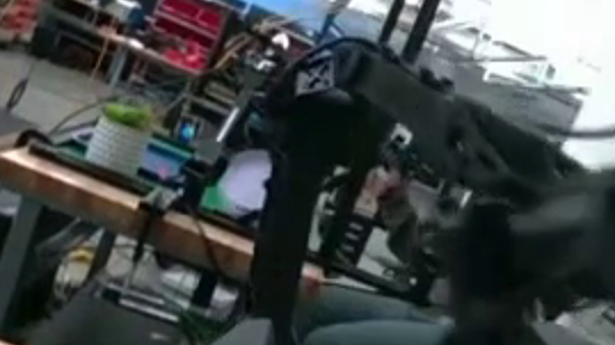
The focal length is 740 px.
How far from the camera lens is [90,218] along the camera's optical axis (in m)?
1.70

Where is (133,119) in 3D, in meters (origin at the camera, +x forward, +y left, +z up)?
(1.913, 0.435, 0.129)

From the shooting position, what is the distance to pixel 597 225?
0.45m

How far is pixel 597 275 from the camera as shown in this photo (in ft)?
1.43

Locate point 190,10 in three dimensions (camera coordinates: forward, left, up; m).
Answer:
(5.408, 0.816, 1.138)

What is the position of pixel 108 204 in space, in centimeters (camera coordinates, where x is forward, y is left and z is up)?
(169.5, 44.5, -7.5)

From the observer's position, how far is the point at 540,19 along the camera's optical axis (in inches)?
192.41

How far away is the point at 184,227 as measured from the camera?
170.7 centimetres

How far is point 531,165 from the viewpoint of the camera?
0.54 meters

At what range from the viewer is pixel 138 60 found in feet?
17.93

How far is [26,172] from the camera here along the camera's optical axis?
1.70m

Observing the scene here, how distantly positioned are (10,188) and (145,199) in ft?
0.97

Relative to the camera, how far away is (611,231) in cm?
44.7
